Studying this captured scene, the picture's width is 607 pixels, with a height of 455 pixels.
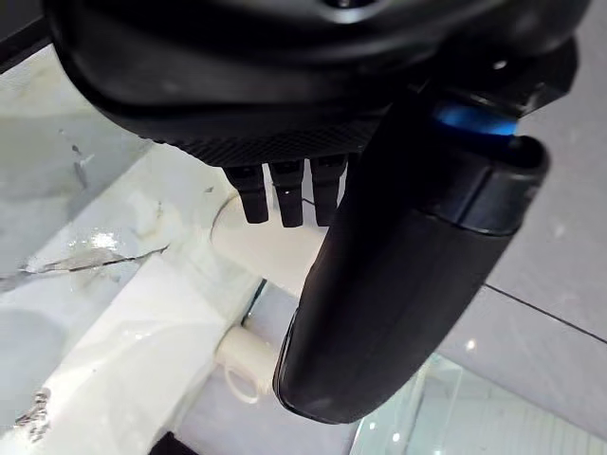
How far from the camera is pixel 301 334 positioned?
0.265 feet

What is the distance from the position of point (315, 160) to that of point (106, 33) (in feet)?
0.262

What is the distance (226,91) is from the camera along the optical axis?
59 millimetres

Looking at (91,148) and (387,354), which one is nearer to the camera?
(387,354)

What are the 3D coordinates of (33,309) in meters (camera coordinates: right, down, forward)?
(-0.194, 0.048, 0.196)

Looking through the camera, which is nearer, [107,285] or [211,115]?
[211,115]

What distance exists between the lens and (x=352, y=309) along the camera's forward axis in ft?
0.218

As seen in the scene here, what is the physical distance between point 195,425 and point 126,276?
43.7 centimetres

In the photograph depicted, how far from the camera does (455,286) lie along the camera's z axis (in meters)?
0.057

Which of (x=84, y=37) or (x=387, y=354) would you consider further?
(x=387, y=354)

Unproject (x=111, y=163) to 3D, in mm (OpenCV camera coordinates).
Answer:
(-144, -54, 202)

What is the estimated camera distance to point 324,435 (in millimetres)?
573

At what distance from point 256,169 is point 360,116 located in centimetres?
7.5

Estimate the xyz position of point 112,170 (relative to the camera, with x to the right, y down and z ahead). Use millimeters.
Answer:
(-146, -50, 206)

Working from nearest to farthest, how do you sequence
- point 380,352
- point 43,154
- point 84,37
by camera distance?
point 84,37 → point 380,352 → point 43,154

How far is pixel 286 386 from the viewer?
0.298 feet

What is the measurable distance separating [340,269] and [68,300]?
251 mm

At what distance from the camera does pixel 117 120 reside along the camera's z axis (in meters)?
0.064

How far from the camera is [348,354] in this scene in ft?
0.237

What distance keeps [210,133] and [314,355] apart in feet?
0.210

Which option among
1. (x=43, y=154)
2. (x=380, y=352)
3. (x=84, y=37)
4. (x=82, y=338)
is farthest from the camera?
(x=82, y=338)

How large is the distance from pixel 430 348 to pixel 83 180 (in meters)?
0.228

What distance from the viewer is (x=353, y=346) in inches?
2.78
